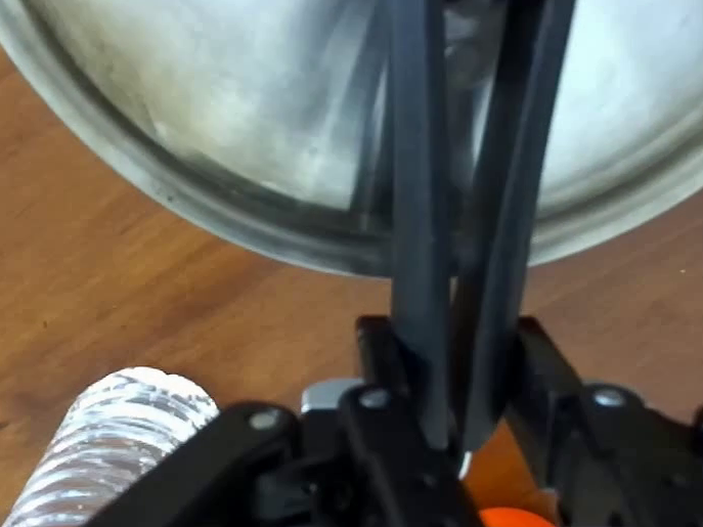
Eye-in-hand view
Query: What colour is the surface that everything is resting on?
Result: The surface is a warm brown.
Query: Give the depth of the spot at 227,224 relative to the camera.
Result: Approx. 16.1 cm.
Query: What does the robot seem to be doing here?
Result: Reaching over a round metal dish
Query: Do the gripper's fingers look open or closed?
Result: The fingers look closed or very nearly closed, with only a narrow gap between them.
